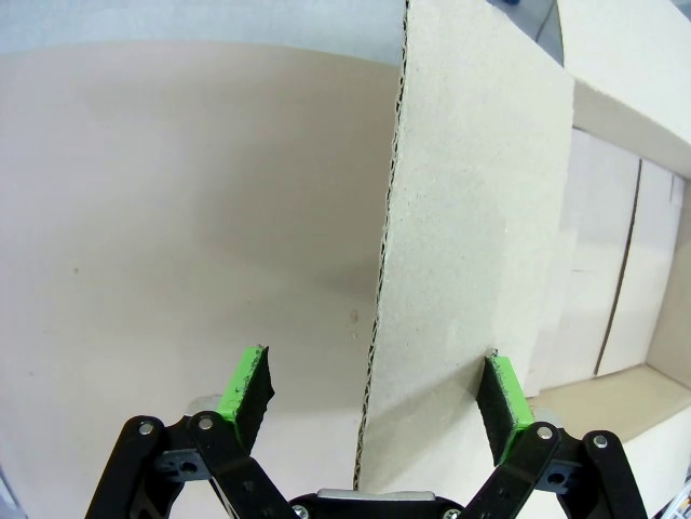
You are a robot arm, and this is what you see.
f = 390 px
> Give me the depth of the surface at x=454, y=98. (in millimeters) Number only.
114
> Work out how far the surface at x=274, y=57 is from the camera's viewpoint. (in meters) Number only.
0.217
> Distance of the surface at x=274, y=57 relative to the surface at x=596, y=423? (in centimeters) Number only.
38.2
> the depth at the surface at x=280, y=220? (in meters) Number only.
0.245
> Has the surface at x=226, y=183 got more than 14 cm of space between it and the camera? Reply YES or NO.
YES
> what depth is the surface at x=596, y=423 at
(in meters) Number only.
0.276
